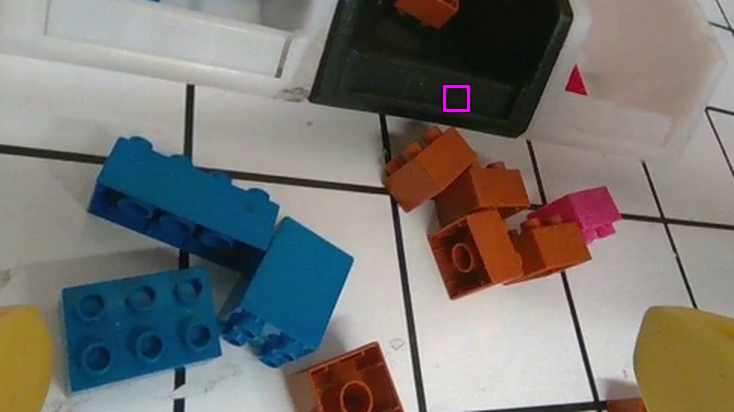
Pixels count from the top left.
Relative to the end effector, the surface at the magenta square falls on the right.
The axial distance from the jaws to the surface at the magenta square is 7.6 in.
